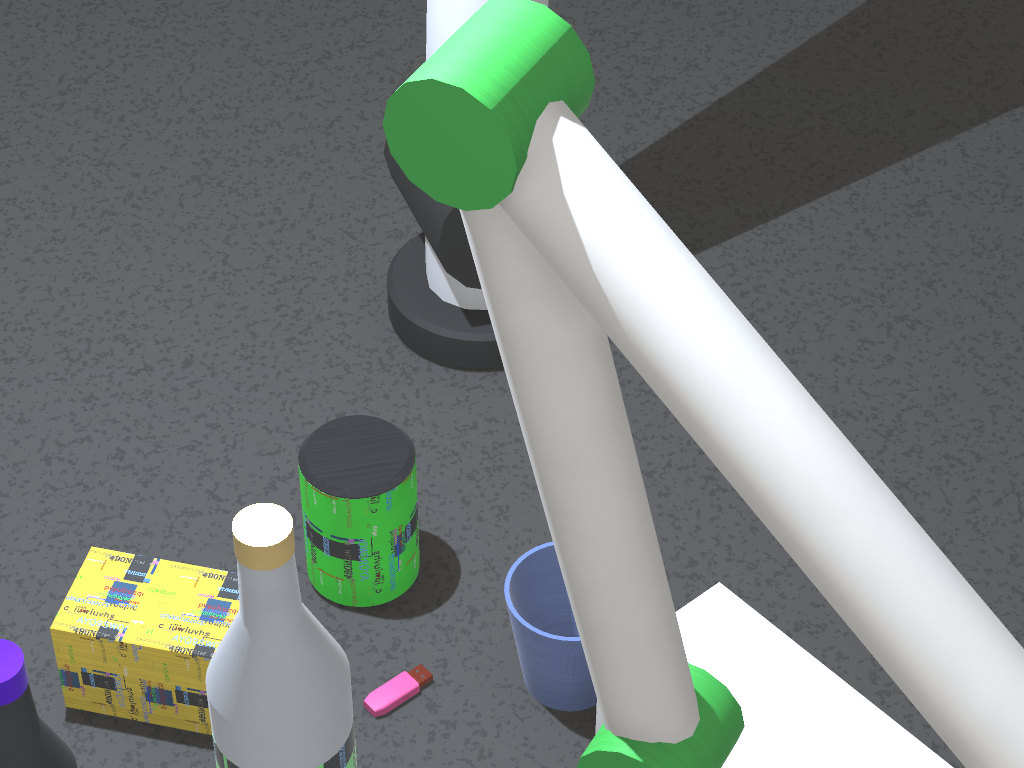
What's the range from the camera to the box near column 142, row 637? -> 1.35 m
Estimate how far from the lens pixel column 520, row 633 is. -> 1.37 m
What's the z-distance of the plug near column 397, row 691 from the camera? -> 1.41 m
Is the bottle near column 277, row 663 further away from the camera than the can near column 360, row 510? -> no
